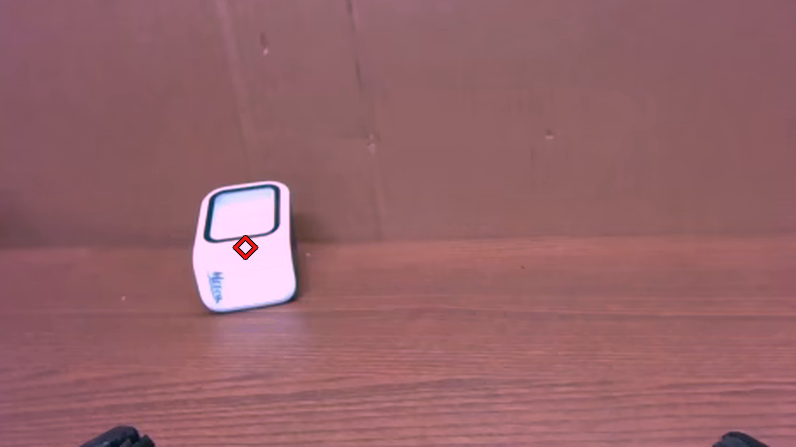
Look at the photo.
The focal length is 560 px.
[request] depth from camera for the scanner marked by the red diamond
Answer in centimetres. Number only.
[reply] 51.6
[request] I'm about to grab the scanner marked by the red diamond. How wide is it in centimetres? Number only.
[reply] 9.2
